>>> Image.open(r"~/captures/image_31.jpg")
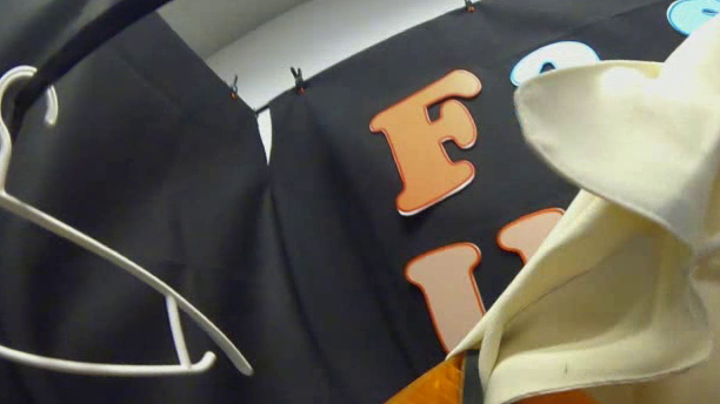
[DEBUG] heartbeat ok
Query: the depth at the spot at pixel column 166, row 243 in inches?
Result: Roughly 25.0 inches.
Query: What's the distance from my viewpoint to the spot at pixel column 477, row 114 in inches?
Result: Depth: 28.6 inches.
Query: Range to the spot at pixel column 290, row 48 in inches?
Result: The depth is 54.0 inches.
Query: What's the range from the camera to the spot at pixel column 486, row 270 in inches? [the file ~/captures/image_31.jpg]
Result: 24.6 inches, roughly.
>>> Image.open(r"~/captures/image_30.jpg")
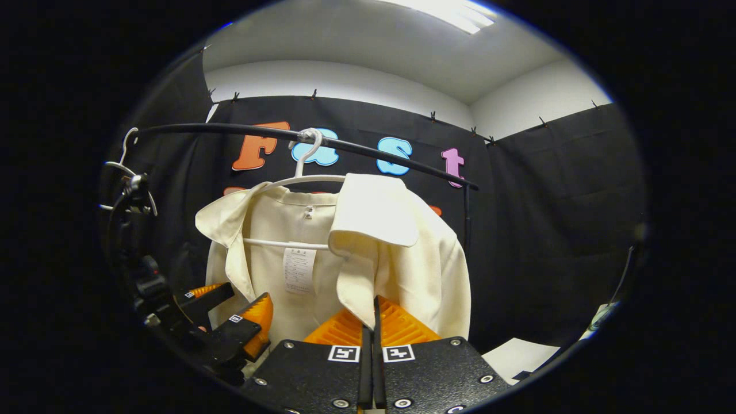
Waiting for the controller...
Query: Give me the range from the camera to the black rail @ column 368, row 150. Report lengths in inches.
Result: It's roughly 11.9 inches from the lens.
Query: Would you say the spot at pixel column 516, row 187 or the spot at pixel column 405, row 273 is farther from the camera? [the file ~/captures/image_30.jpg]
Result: The spot at pixel column 516, row 187 lies farther out.
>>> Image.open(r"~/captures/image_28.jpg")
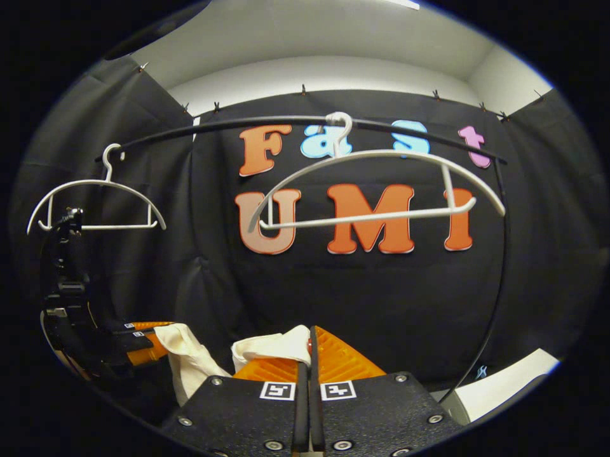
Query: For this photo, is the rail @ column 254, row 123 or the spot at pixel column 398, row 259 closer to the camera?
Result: Should be the rail @ column 254, row 123.
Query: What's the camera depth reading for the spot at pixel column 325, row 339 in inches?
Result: Close to 4.6 inches.
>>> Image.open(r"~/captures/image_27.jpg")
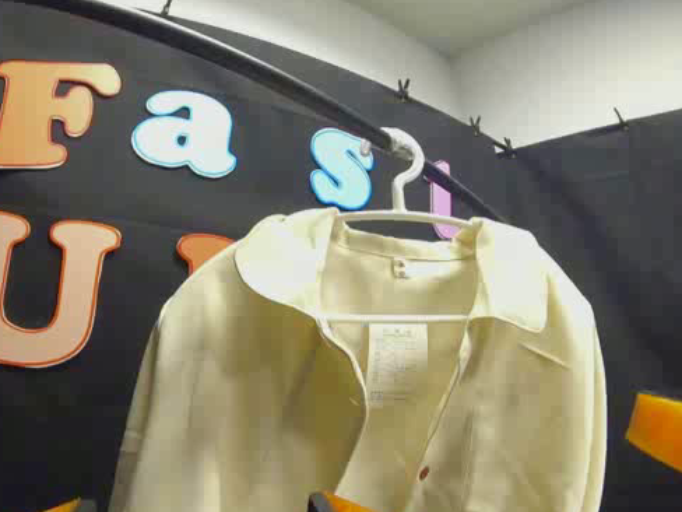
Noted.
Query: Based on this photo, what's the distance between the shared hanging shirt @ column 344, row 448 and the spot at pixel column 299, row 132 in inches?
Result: I get 34.3 inches.
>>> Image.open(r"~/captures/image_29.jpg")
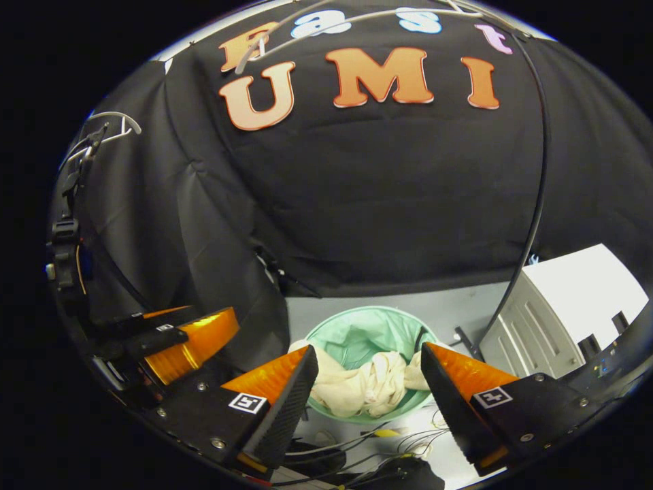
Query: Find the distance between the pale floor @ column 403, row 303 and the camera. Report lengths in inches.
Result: 43.4 inches from the camera.
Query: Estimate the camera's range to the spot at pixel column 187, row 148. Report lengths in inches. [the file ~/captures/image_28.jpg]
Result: Its depth is about 35.8 inches.
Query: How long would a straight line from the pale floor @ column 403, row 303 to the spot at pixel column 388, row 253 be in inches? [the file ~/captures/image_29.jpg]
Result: Estimated: 13.9 inches.
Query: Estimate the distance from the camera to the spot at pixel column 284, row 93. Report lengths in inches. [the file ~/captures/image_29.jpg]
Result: Estimated at 24.4 inches.
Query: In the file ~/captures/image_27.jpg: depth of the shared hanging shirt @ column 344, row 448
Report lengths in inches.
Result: That's 12.0 inches.
